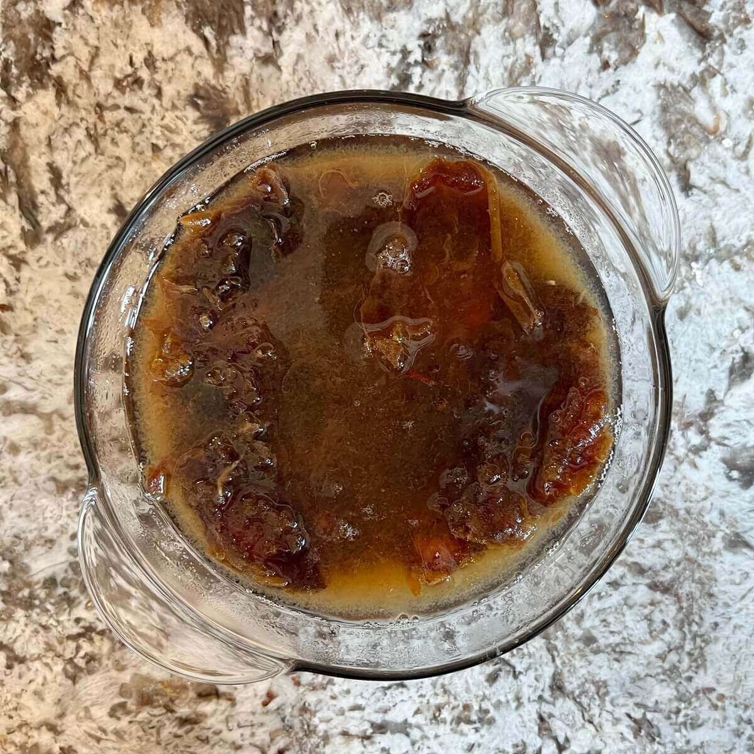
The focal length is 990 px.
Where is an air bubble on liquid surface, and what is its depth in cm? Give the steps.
Position in the image: (391, 248)
Edge pixels: (374, 271), (407, 225)
Size in pixels = sqrt((407 - 374)**2 + (271 - 225)**2) = 57 px
True size ~ 1.8 cm
Distance = focal length * true size / size in pixels = 990 * 1.8 / 57 = 31.3 cm
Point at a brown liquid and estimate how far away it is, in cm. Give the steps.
Position in the image: (372, 377)
Edge pixels: (134, 418), (606, 332)
Size in pixels = sqrt((606 - 134)**2 + (418 - 332)**2) = 480 px
True size ~ 15.3 cm
Distance = focal length * true size / size in pixels = 990 * 15.3 / 480 = 31.6 cm
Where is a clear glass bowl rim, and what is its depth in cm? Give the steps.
Position in the image: (444, 109)
Edge pixels: (173, 168), (652, 489)
Size in pixels = sqrt((652 - 173)**2 + (489 - 168)**2) = 577 px
True size ~ 18.5 cm
Distance = focal length * true size / size in pixels = 990 * 18.5 / 577 = 31.7 cm
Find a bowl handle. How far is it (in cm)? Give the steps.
Position in the image: (599, 168)
Edge pixels: (520, 87), (677, 267)
Size in pixels = sqrt((677 - 520)**2 + (267 - 87)**2) = 239 px
True size ~ 7.7 cm
Distance = focal length * true size / size in pixels = 990 * 7.7 / 239 = 31.9 cm
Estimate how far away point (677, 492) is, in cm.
36.8
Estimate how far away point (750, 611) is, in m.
0.377
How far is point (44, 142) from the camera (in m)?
0.353
